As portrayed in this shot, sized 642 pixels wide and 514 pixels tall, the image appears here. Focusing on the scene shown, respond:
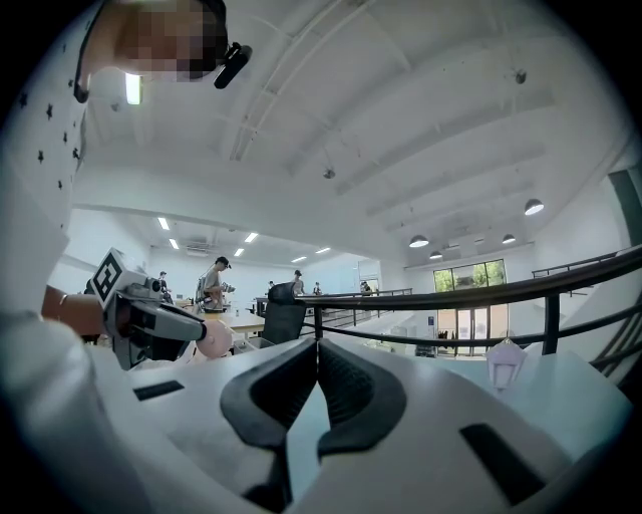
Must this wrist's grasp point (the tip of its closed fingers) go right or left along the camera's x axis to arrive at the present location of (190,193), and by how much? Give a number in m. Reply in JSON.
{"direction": "left", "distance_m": 1.951}

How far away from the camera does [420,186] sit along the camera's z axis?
3.304m

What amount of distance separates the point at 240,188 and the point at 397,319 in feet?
19.938

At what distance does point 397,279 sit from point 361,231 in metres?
3.030

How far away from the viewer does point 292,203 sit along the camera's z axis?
2922mm

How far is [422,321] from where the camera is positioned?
6.175m

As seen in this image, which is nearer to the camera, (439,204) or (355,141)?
(355,141)

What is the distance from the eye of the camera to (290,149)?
2.308 metres

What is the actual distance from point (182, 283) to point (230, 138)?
16.888 ft

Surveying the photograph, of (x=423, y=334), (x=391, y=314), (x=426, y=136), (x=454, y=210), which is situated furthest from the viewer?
(x=423, y=334)

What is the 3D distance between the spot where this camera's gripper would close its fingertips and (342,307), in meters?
0.937

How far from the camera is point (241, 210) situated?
88.89 inches

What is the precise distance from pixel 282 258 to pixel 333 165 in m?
3.562

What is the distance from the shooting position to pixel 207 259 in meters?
4.991

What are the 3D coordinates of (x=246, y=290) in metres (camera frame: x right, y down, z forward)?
(-2.696, 1.025, 5.072)

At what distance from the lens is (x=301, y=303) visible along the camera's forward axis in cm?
108.1

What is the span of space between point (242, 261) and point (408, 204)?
587.9cm

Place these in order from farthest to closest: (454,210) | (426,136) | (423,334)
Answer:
(423,334) → (454,210) → (426,136)

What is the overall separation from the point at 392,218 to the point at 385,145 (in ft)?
9.309

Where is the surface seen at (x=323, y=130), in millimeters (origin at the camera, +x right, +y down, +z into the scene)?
(35, -2164, 2020)

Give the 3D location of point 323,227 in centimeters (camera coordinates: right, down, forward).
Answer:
(4.9, -79.8, 343.1)

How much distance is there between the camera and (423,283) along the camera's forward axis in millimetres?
5658

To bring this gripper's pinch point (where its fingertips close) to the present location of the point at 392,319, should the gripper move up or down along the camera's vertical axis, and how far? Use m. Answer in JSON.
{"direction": "down", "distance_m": 1.978}

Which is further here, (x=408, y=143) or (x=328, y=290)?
(x=328, y=290)

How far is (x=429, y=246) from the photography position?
17.895 ft

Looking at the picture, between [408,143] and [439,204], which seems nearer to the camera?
[408,143]

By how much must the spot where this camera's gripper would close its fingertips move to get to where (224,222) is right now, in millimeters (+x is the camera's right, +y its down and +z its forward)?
(-1494, -667, 1963)
